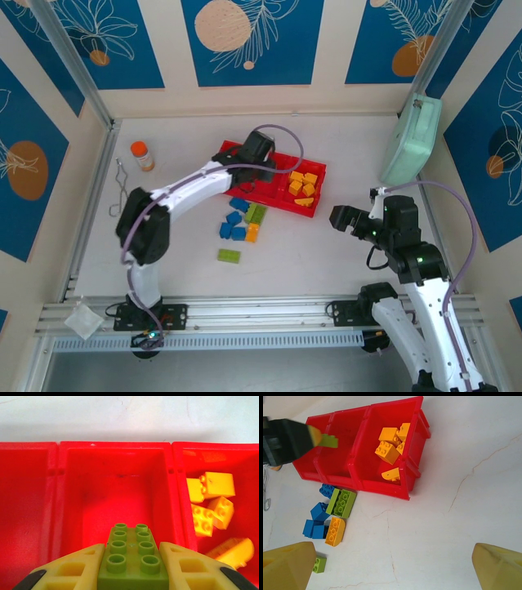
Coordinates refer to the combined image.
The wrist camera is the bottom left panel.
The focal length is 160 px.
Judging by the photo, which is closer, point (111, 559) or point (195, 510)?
point (111, 559)

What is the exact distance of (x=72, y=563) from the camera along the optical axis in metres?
0.071

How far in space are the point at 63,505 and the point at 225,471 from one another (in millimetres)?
221

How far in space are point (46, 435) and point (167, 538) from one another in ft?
0.778

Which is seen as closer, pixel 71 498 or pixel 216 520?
pixel 71 498

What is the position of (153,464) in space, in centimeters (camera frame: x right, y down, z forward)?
(3.1, -3.7, 20.3)

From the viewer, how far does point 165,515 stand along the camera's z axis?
0.569ft

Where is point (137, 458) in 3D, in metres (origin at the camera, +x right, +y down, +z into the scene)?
(0.010, -0.041, 0.191)

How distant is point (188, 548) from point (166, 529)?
31 millimetres

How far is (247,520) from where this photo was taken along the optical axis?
20.9 cm

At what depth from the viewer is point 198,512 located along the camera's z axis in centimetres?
19.5

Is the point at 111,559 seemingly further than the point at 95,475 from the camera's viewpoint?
No

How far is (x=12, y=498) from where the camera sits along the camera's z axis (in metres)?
0.217

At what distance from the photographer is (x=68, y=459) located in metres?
0.162

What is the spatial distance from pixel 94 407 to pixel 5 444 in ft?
0.538

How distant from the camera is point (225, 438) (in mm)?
280

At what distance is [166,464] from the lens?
6.67 inches
